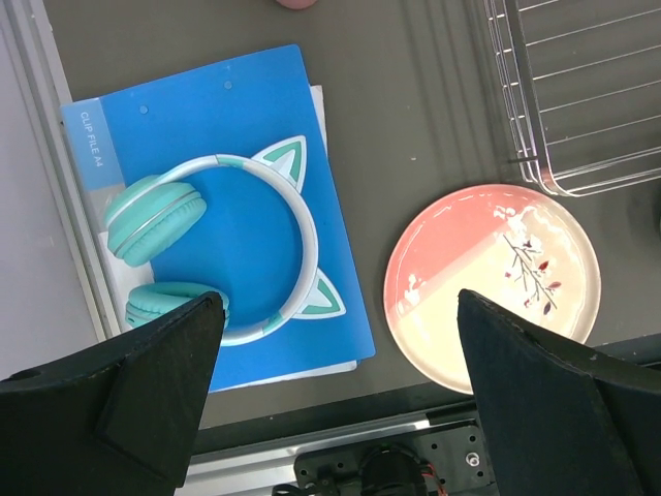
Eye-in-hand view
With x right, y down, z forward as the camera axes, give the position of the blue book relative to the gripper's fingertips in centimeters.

(-9.2, -15.6, 23.6)

